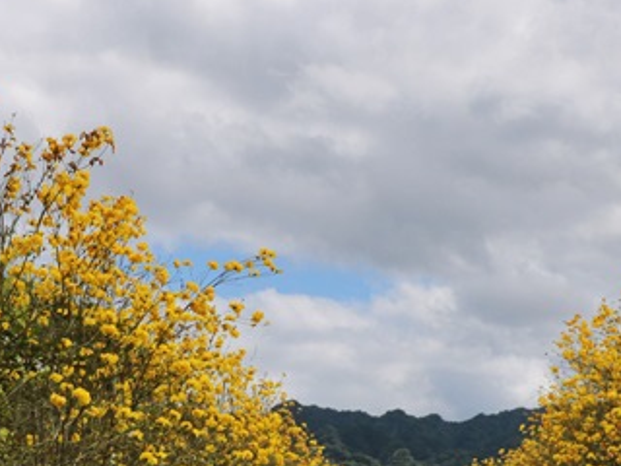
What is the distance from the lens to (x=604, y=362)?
59.6ft

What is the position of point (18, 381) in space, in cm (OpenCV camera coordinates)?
(-316, 162, 1176)

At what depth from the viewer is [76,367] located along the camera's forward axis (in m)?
12.1

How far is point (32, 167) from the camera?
11.8 m

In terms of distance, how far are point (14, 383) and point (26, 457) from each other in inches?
58.0

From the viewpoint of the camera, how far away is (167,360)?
13.5 m

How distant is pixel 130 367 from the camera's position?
12974mm

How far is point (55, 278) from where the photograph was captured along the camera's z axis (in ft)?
38.1

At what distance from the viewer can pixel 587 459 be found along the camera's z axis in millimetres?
23413

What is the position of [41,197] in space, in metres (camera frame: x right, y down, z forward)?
(-2.89, -0.37, 11.84)

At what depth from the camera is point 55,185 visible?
1182 centimetres

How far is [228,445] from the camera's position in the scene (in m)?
19.3

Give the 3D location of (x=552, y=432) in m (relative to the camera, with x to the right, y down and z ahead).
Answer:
(5.57, 4.59, 24.48)
